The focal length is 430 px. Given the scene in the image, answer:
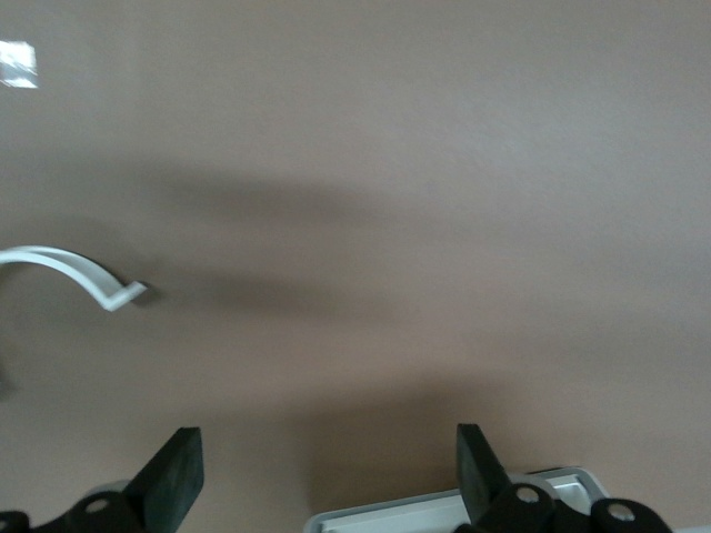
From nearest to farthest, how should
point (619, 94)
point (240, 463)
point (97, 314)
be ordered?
1. point (619, 94)
2. point (97, 314)
3. point (240, 463)

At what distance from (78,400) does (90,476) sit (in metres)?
0.085

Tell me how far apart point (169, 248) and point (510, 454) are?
0.378 meters

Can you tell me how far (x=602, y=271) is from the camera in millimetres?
382

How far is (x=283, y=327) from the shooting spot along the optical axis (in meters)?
0.388

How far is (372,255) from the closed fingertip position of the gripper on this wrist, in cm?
22.4

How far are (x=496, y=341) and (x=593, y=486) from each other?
0.167 meters

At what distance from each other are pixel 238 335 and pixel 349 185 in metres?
0.167

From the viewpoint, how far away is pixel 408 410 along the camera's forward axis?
0.412 metres

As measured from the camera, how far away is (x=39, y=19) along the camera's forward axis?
32.2 cm

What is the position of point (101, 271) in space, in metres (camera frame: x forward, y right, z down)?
(0.368, -0.221, 0.000)

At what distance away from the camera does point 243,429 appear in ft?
1.356

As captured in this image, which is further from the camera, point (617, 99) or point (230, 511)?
point (230, 511)

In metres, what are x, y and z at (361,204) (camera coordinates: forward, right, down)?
(0.362, 0.002, -0.056)

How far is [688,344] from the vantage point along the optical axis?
401 millimetres

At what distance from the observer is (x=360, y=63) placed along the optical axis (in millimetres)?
335

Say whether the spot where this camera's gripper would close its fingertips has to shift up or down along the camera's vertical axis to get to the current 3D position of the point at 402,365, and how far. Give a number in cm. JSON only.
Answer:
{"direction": "down", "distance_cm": 2.6}

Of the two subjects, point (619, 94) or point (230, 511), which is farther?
point (230, 511)

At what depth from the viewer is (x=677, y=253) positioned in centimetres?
37.9

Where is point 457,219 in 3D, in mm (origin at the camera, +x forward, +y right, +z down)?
(367, 84, -44)

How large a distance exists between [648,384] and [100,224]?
520 mm

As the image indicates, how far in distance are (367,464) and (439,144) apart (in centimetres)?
31.1

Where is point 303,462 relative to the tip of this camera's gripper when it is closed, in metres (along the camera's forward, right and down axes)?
(0.260, -0.044, 0.127)

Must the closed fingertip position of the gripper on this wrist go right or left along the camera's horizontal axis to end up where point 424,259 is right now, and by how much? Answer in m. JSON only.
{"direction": "right", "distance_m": 0.068}

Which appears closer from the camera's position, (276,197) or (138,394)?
(276,197)

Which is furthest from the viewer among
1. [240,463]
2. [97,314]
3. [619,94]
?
[240,463]

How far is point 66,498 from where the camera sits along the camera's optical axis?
1.404 ft
